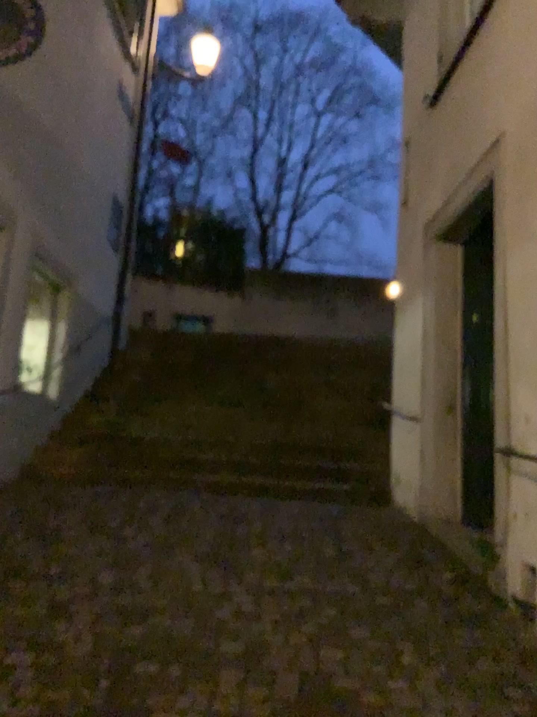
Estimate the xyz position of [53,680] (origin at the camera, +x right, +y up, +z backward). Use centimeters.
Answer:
(-73, -112, -206)

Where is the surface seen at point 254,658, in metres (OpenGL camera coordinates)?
(-0.05, -1.16, -2.29)

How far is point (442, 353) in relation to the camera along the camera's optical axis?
4.52 metres

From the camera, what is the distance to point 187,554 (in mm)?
3502

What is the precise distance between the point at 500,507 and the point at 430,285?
2030mm

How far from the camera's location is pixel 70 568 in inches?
125

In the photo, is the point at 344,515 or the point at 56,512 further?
the point at 344,515

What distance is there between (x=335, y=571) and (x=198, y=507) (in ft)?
5.07

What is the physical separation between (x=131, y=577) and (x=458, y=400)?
8.30 ft

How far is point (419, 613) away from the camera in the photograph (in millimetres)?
2848

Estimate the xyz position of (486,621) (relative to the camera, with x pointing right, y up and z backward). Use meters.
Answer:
(1.02, -1.26, -2.81)

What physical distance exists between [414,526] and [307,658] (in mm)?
2261

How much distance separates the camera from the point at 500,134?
135 inches

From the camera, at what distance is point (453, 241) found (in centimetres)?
445

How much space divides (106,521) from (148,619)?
5.25ft

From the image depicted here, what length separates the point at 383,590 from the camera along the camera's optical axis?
3100mm

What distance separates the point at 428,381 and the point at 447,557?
142cm

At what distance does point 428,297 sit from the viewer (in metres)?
4.69

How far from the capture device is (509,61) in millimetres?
3395
